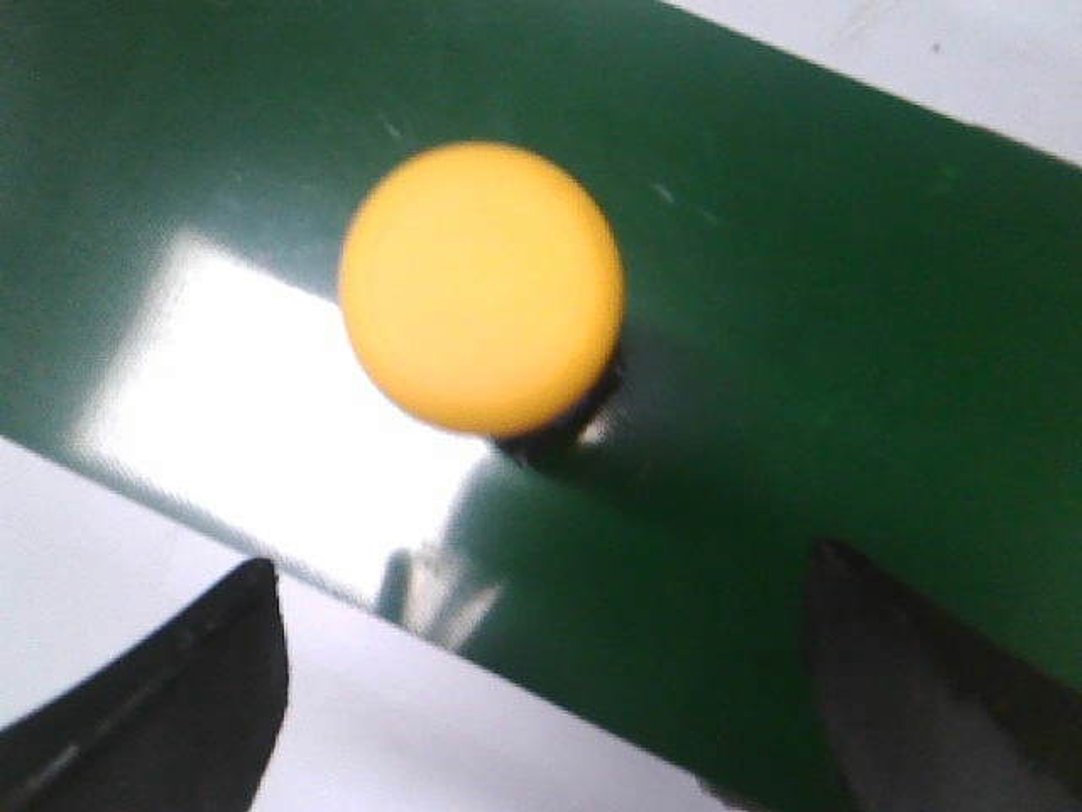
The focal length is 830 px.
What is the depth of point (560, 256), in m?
0.10
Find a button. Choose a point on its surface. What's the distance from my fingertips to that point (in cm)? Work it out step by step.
Where the fingertips would meet: at (551, 612), depth: about 11.7 cm
Button: at (482, 279), depth: about 9.6 cm
Ahead = object depth - fingertip depth = 9.6 - 11.7 = -2.1 cm
Right of the fingertips: about -0.8 cm
Down from the fingertips: about -4.4 cm
Straight-line distance = sqrt(ahead^2 + right^2 + down^2) = sqrt((-2.1)^2 + (-0.8)^2 + (-4.4)^2) = 4.9 cm
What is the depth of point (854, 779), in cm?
10.2
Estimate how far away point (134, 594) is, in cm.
25.2
